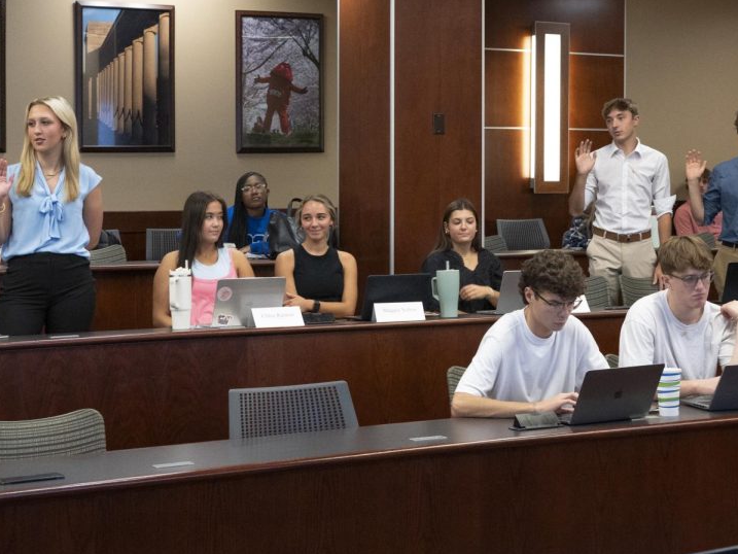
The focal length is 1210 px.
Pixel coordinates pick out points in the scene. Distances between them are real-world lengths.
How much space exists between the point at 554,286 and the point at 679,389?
508mm

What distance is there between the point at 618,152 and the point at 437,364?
2231 millimetres

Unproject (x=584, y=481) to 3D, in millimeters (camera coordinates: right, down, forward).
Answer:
(564, 536, 3168)

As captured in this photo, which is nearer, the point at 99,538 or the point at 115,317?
the point at 99,538

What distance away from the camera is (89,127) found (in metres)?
9.75

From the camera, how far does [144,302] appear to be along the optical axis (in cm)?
718

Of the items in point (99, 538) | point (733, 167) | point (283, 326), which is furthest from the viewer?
point (733, 167)

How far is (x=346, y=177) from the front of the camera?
709cm

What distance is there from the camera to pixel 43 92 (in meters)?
9.59

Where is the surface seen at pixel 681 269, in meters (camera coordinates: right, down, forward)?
(1.03, -0.03, 3.96)

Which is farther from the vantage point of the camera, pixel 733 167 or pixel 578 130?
pixel 578 130

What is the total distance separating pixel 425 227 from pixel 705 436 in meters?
3.65

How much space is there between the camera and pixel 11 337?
4.54 meters

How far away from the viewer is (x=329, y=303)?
18.7 feet

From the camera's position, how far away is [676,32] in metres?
11.7

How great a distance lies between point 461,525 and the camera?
9.95 ft

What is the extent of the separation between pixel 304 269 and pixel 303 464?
2987 millimetres

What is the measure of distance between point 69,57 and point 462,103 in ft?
13.5

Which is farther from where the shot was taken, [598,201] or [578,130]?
[578,130]

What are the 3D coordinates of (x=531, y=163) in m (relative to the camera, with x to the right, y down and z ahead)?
(1.41, -0.98, 10.45)

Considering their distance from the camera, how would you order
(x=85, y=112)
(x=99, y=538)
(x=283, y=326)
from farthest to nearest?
1. (x=85, y=112)
2. (x=283, y=326)
3. (x=99, y=538)

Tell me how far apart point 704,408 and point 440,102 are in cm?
359

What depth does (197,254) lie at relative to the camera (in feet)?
17.8
